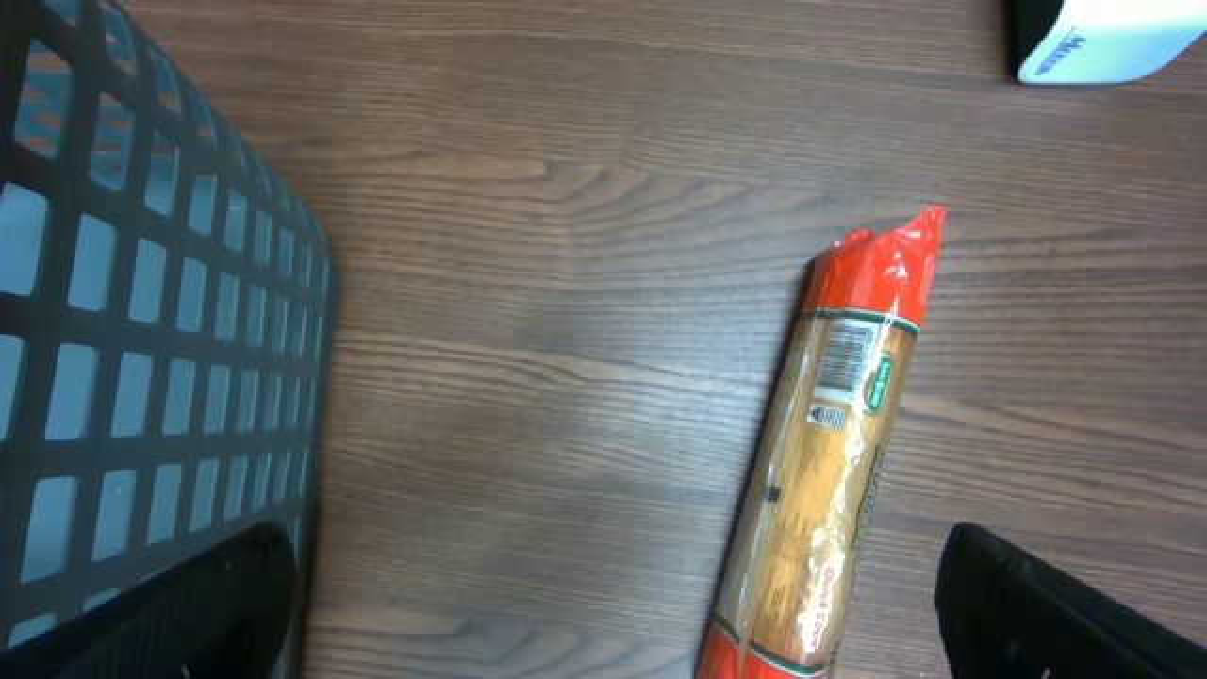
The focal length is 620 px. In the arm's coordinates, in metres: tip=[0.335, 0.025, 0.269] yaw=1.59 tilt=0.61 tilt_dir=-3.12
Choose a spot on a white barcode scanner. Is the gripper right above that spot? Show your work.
White barcode scanner: at (1087, 40)
Going straight down, the gripper lands at: (603, 468)
Offset right in the image ≈ 0.279 m
Offset up in the image ≈ 0.249 m
Image right, in the arm's axes = (cos(yaw), sin(yaw)) = (cos(1.59), sin(1.59)) = (-0.019, 1.000)
Image up, in the arm's axes = (-sin(yaw), cos(yaw)) = (-1.000, -0.019)
Move = offset right · image right + offset up · image up = 0.279 · (-0.019, 1.000) + 0.249 · (-1.000, -0.019) = (-0.254, 0.274) m
Goal = tip + move = (0.335, 0.025) + (-0.254, 0.274) = (0.081, 0.299) m
Distance to move = √((-0.254)² + 0.274²) = 0.374 m
Lined up (within 0.02 m)? 0.374 ≥ 0.02, so no
